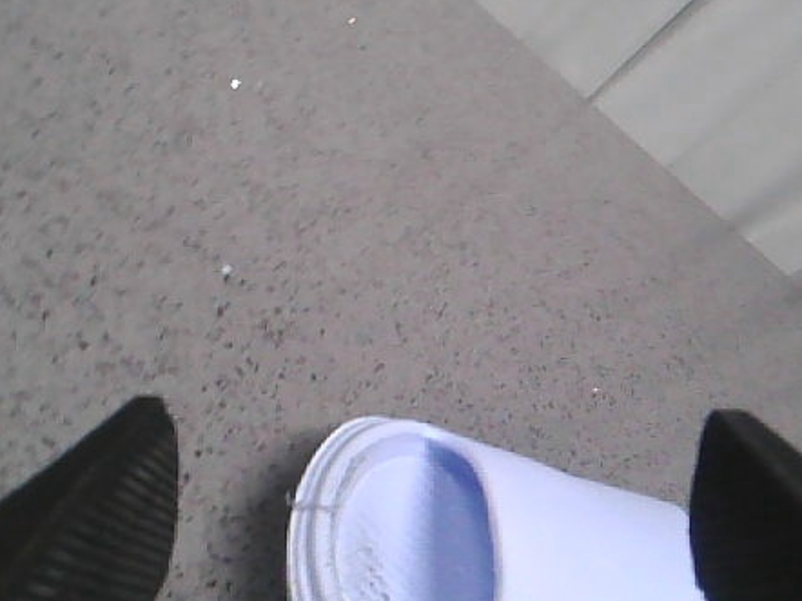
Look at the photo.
end effector tip to the slipper at (463, 578) distance:
13.6 cm.
